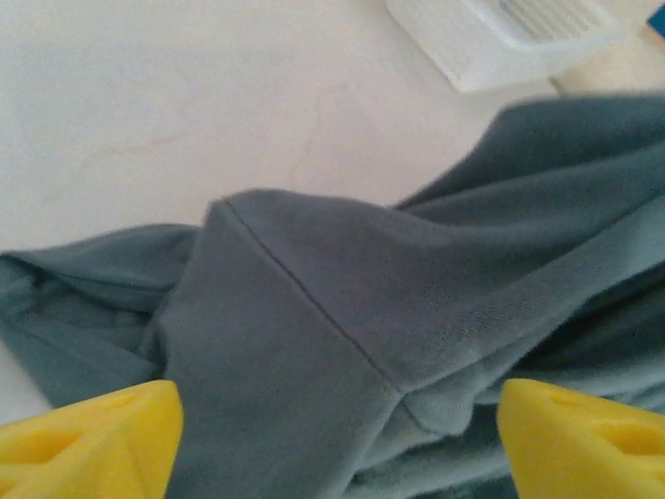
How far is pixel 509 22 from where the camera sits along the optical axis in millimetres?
723

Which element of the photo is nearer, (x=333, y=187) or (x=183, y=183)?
(x=183, y=183)

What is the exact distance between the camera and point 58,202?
0.928 feet

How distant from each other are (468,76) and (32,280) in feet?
1.68

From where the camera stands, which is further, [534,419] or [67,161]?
[67,161]

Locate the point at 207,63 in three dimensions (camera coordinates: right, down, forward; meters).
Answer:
(-0.126, -0.185, 0.407)

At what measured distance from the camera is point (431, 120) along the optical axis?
49.9 cm

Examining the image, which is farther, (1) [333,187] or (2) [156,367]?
(1) [333,187]

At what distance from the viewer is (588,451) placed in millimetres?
62

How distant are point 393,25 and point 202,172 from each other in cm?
40.8

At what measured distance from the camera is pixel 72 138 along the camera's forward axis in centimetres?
31.1

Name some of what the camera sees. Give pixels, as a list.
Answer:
- t-shirt [312, 312]

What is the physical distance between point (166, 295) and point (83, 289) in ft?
0.15

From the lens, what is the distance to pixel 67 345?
0.737ft

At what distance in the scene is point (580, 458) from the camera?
64 millimetres

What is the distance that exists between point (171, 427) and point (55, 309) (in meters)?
0.19

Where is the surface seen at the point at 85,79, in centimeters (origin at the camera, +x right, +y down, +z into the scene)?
(-21.1, -14.4, 34.4)

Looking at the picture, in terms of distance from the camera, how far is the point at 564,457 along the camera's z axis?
0.07 metres
